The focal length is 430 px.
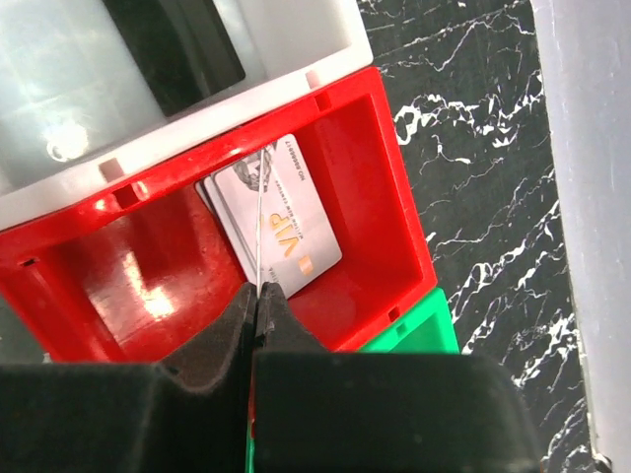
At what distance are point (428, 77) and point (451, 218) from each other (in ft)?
0.364

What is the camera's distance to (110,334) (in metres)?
0.212

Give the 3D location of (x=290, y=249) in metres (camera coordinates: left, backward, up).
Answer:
(0.015, -0.246, -0.008)

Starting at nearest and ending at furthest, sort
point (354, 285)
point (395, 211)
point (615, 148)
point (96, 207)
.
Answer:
point (96, 207)
point (395, 211)
point (354, 285)
point (615, 148)

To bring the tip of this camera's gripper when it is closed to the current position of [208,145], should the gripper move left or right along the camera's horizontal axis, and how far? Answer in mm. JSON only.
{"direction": "left", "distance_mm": 20}

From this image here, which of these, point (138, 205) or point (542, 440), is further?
point (542, 440)

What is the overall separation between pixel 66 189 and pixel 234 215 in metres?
0.101

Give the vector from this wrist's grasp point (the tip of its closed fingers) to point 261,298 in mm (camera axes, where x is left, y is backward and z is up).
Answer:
(-4, 24, 1)

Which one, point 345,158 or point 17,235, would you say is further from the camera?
point 345,158

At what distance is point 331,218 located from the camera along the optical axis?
0.257m

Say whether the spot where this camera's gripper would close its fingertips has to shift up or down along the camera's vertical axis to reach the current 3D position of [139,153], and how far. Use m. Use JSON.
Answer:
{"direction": "up", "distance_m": 0.048}

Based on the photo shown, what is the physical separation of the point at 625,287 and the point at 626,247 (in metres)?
0.047

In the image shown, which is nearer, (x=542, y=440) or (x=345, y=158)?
(x=345, y=158)

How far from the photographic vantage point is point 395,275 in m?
0.238

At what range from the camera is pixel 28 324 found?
16.7cm

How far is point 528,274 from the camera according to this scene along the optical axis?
1.412 ft

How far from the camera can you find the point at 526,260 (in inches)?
16.76

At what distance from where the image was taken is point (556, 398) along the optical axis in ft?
1.631

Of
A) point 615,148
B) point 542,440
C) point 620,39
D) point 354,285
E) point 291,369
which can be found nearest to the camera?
point 291,369

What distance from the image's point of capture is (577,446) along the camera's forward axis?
541mm

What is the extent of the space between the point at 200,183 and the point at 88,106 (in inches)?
2.56

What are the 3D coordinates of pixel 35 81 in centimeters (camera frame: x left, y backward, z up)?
(12.7, -18.4, 7.1)

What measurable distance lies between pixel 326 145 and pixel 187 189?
0.078m

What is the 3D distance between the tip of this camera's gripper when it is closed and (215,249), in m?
0.101

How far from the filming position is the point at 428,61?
321 mm

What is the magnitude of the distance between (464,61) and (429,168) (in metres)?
0.089

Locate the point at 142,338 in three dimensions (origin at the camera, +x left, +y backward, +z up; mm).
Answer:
(94, -225, -55)
